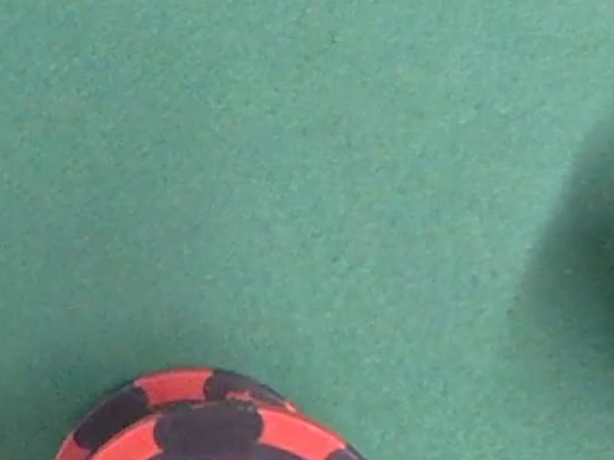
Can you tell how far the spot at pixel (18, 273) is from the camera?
10.8 cm
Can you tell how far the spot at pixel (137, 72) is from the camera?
10.9 cm
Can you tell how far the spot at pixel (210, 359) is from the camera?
11.2 cm
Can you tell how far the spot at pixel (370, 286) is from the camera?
11.4 cm
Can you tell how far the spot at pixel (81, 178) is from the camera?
10.9 cm
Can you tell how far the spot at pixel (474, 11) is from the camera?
11.4 cm
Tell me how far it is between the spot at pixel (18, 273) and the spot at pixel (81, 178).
1.5 cm
